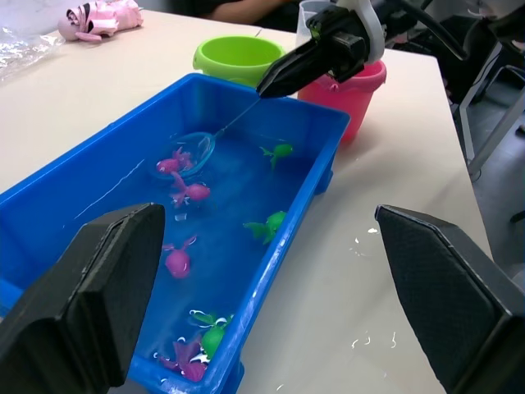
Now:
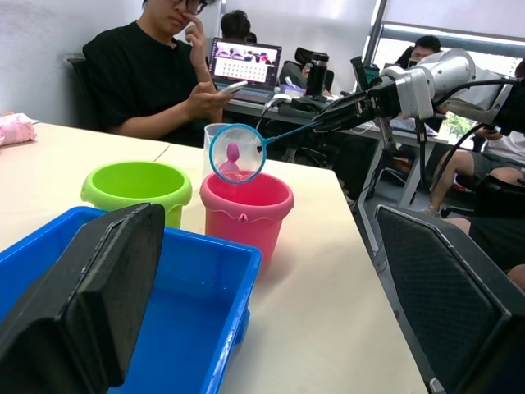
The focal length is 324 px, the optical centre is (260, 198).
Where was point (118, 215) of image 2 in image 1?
on the gripper
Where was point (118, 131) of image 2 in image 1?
[211, 17]
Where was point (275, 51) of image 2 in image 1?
out of view
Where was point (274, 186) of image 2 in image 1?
hidden
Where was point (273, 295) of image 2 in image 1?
[356, 164]
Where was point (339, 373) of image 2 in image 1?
hidden
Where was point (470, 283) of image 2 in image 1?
on the gripper
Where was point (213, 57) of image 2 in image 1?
out of view
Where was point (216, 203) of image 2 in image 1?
hidden
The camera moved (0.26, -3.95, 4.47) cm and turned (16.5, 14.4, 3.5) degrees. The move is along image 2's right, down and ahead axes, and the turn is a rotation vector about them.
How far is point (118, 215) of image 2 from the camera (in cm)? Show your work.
In image 1: it moves with the camera, so can't triangulate
Estimated depth ≈ 7.8 cm
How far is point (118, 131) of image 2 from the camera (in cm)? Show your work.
In image 1: (211, 17)
Lens distortion: small
With the camera's turn undone = (211, 17) rotated by (-16.5, -14.4, -3.5) degrees = (124, 123)
Parallax in y = 123 - 131 = -8 px, too small to triangulate
Estimated depth ≈ 99.3 cm
